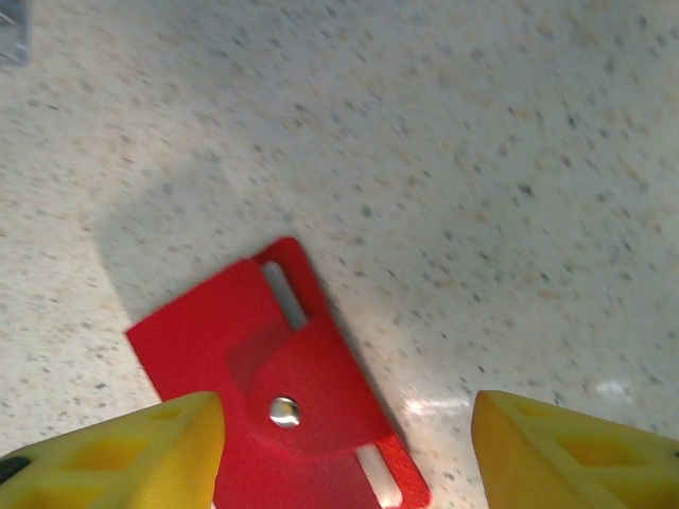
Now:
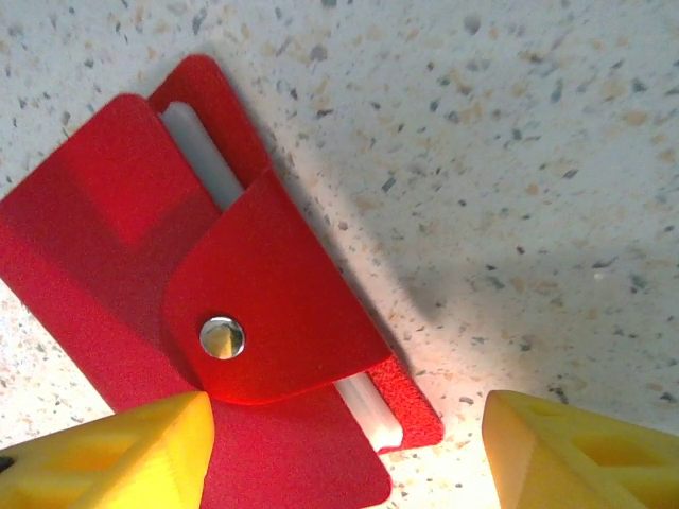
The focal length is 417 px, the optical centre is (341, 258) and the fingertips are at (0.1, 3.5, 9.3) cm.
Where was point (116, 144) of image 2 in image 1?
[233, 285]
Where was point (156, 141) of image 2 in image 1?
[258, 286]
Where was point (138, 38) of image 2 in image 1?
[252, 222]
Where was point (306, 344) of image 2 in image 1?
[338, 421]
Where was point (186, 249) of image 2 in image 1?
[266, 352]
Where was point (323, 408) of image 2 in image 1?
[346, 468]
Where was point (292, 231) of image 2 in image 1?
[335, 346]
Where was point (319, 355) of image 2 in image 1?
[346, 430]
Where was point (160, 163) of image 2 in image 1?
[258, 299]
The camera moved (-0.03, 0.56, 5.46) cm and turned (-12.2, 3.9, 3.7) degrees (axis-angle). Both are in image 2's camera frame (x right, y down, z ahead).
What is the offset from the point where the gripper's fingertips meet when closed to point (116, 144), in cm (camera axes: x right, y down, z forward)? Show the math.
Match in image 1: (233, 285)
Lens distortion: small
With the camera's turn undone = (233, 285) rotated by (12.2, -3.9, -3.7) degrees = (200, 203)
Shift in x = 200 − 116 = 84 px
Pixels from centre = 200 − 341 = -141 px
Depth = (focal length × move right − pixels from centre × move ahead) ÷ shift = (417 × (-0.03) − (-141) × 5.46) ÷ 84 = (-12.51 − (-769.86)) ÷ 84 = 757.35 ÷ 84 = 9.0 cm
Right of the camera = (x − centre x) × depth ÷ focal length = (116 − 341) × 9.0 ÷ 417 = -4.9 cm
Down from the camera = (y − centre y) × depth ÷ focal length = (144 − 258) × 9.0 ÷ 417 = -2.5 cm
From the fingertips = (right, down, depth) − fingertips = (-4.9, -2.5, 9.0) − (0.1, 3.5, 9.3) = (-5.0, -6.0, -0.3) cm
Between the fingers? no
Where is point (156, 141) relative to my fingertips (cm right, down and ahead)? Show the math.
Match in image 1: (258, 286)
Lens distortion: small
With the camera's turn undone = (258, 286) rotated by (12.2, -3.9, -3.7) degrees = (226, 203)
Shift in x = 226 − 156 = 70 px
Pixels from centre = 226 − 341 = -115 px
Depth = (focal length × move right − pixels from centre × move ahead) ÷ shift = (417 × (-0.03) − (-115) × 5.46) ÷ 70 = (-12.51 − (-627.9)) ÷ 70 = 615.39 ÷ 70 = 8.8 cm
Right of the camera = (x − centre x) × depth ÷ focal length = (156 − 341) × 8.8 ÷ 417 = -3.9 cm
Down from the camera = (y − centre y) × depth ÷ focal length = (141 − 258) × 8.8 ÷ 417 = -2.5 cm
From the fingertips = (right, down, depth) − fingertips = (-3.9, -2.5, 8.8) − (0.1, 3.5, 9.3) = (-4.0, -6.0, -0.5) cm
Between the fingers? no
